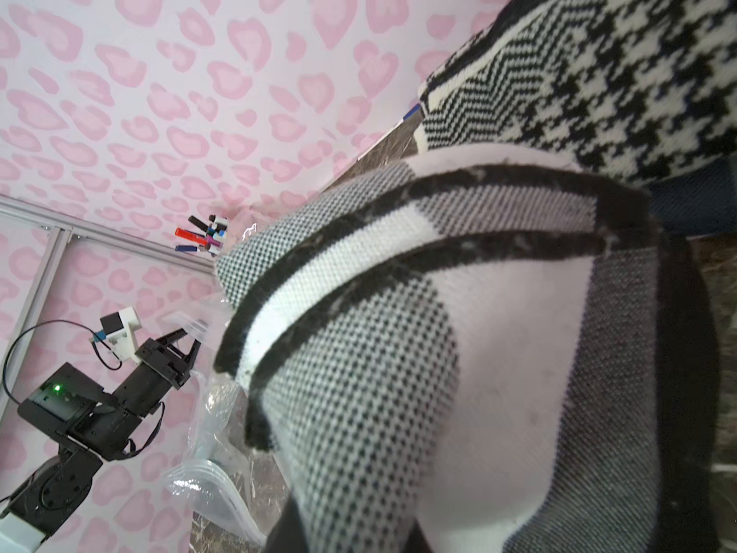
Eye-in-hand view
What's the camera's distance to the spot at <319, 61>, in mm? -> about 454 millimetres
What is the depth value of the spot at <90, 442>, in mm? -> about 370 millimetres
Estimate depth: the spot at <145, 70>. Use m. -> about 0.442 metres
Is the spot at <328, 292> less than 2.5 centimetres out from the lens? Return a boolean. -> false
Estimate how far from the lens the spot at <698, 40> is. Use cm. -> about 18.5 centimetres
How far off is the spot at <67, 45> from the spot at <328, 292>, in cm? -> about 62.2 centimetres
